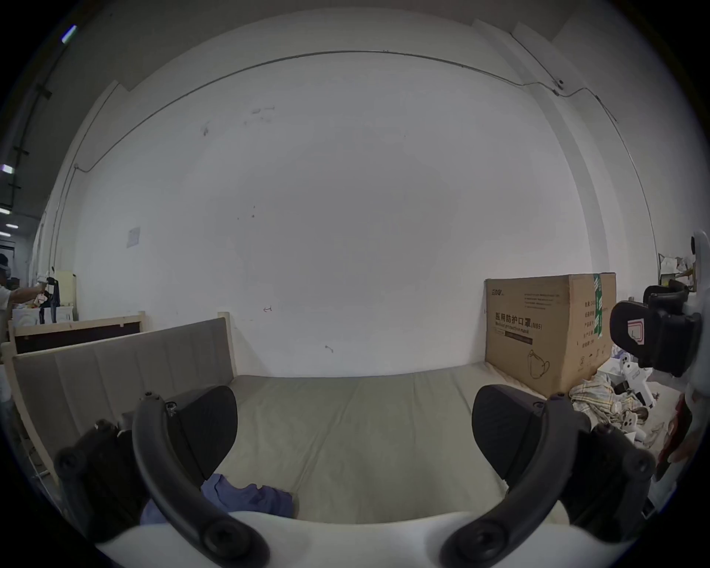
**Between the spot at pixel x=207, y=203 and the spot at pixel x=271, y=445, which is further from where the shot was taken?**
the spot at pixel x=207, y=203

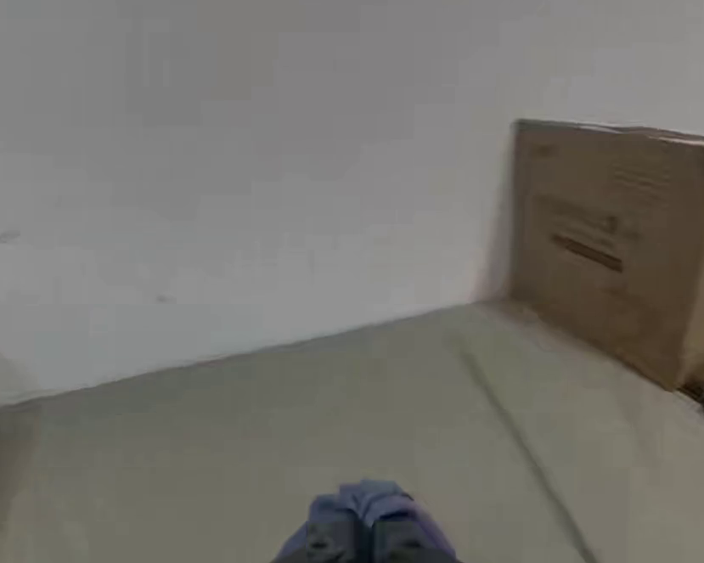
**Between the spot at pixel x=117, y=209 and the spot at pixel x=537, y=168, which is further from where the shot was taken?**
the spot at pixel x=537, y=168

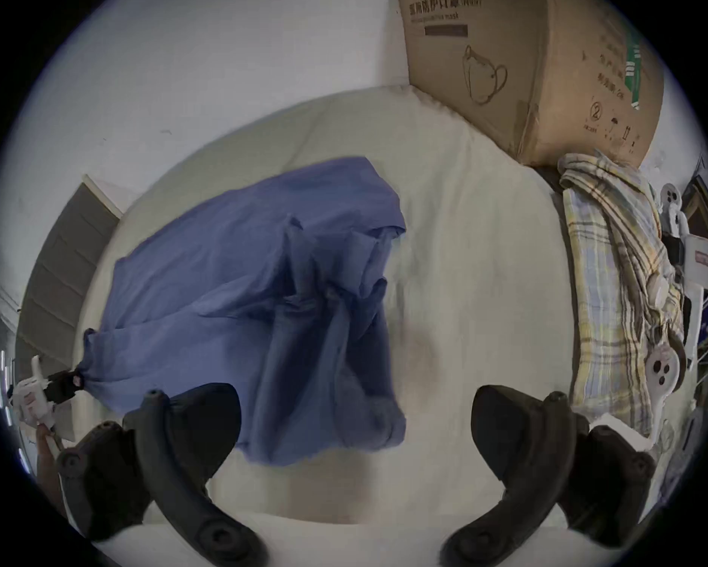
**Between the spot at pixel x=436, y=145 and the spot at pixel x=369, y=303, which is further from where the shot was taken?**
the spot at pixel x=436, y=145

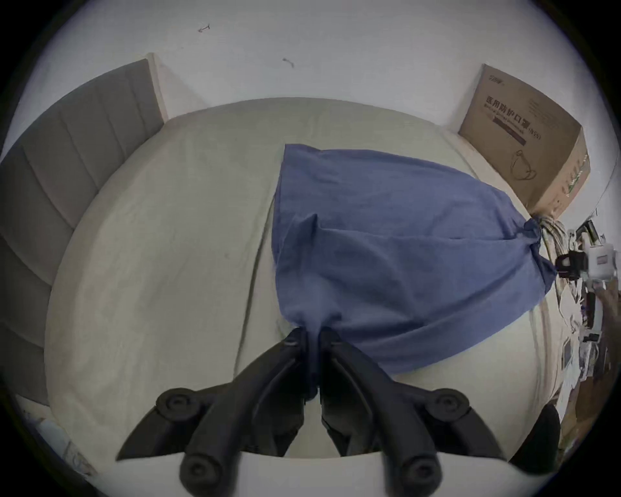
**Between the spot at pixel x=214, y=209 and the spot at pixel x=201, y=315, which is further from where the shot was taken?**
the spot at pixel x=214, y=209

